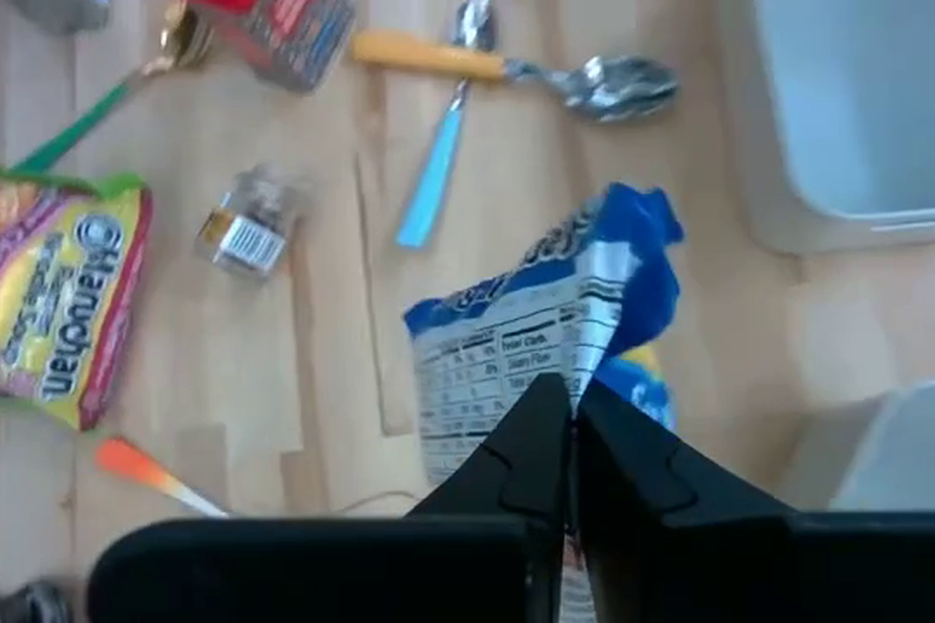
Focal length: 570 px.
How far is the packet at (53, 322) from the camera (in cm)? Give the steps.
True size ≈ 12.6 cm
Edge pixels: (49, 412), (61, 179)
Size in the image = sqrt((61 - 49)^2 + (412 - 179)^2) = 233 px
Depth = focal length * true size / size in the image = 570 * 12.6 / 233 = 30.8 cm
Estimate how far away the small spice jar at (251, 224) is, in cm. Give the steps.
True size ≈ 5.5 cm
Edge pixels: (227, 266), (280, 175)
Size in the image = sqrt((280 - 227)^2 + (266 - 175)^2) = 105 px
Depth = focal length * true size / size in the image = 570 * 5.5 / 105 = 29.9 cm
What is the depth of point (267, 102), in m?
0.341
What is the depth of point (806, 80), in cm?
31.2
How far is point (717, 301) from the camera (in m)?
0.298
